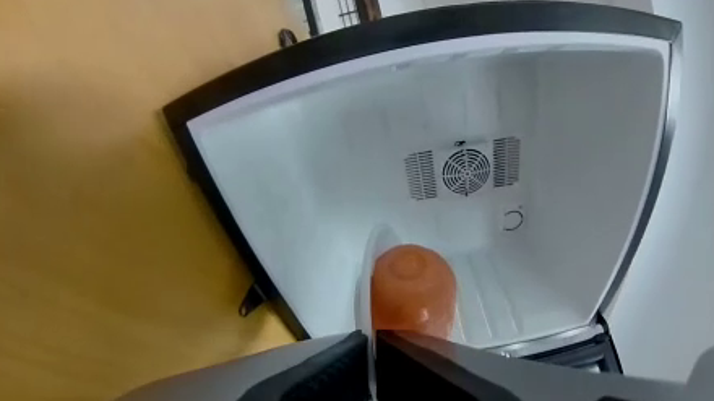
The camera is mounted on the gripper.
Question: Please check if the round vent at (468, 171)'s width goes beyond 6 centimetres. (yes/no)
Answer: yes

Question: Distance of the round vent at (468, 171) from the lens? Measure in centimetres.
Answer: It's 39 centimetres away.

